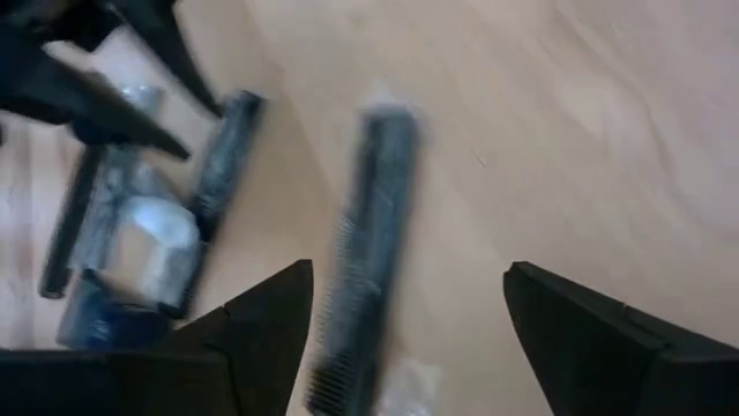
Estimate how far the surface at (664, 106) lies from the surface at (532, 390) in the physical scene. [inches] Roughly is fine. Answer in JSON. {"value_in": 4}
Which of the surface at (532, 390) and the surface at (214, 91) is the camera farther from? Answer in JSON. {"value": "surface at (214, 91)"}
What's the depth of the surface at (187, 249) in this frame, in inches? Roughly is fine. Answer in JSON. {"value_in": 8}
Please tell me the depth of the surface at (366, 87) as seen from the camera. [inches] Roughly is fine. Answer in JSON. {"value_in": 7}
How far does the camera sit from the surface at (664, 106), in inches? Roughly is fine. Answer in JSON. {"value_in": 5}
